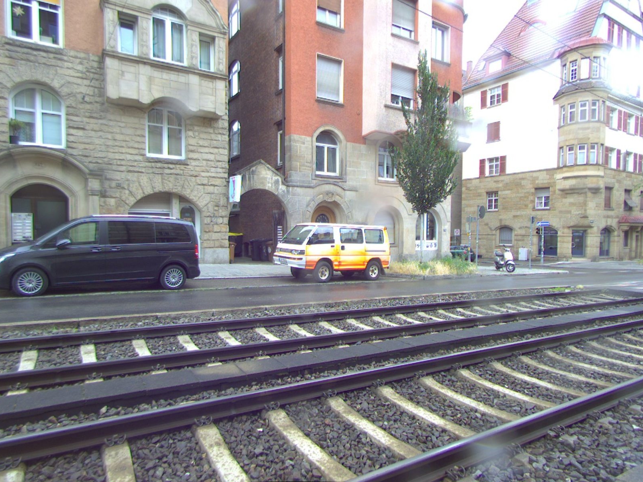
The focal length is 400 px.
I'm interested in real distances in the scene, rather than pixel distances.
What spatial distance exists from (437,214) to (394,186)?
3.73m

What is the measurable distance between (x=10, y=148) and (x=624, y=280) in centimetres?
2179

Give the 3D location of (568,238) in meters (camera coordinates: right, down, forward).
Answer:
(20.71, -0.17, 34.50)

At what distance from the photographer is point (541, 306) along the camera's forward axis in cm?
917

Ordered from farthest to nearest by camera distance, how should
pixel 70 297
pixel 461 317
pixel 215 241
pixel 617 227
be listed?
pixel 617 227 > pixel 215 241 > pixel 70 297 > pixel 461 317

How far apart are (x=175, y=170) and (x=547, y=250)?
1291 inches

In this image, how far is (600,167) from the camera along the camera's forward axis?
34312mm

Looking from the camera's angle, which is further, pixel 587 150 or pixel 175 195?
pixel 587 150

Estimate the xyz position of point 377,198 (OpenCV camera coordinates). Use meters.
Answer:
(2.86, -2.11, 20.75)

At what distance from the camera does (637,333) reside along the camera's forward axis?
7.63m

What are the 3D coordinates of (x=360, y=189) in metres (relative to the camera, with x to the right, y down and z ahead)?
(1.94, -2.49, 20.06)

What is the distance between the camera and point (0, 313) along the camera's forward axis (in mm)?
6522

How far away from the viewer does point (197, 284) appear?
1109 centimetres

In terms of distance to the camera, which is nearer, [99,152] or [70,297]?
[70,297]

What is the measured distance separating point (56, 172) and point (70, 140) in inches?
45.4

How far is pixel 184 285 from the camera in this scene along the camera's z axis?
35.1 ft

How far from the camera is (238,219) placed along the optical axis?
74.6ft

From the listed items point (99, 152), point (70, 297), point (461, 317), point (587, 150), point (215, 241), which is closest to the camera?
point (461, 317)

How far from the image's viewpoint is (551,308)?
9307mm

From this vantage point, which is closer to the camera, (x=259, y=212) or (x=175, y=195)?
(x=175, y=195)

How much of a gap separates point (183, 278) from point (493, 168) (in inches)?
1404

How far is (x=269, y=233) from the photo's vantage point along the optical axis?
63.9 feet

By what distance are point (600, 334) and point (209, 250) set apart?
12815mm
